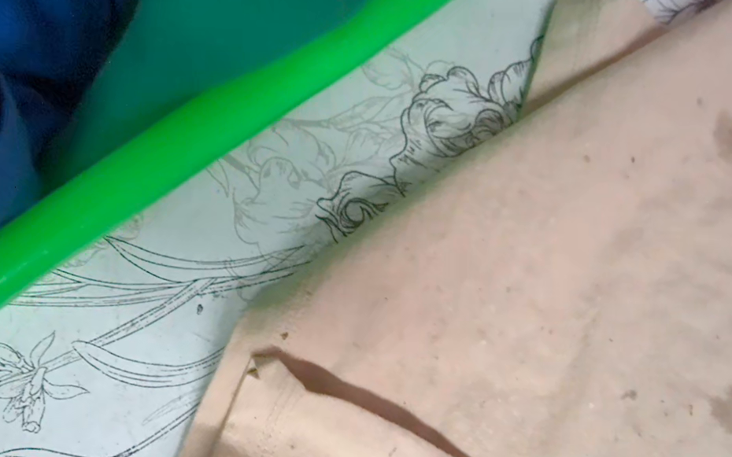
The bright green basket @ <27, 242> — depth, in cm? 11.9 cm
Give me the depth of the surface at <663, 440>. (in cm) 24.7 cm
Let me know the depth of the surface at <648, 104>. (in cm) 28.0 cm
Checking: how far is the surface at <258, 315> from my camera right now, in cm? 21.7 cm
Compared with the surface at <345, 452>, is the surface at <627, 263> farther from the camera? Yes
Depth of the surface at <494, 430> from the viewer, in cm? 23.4 cm
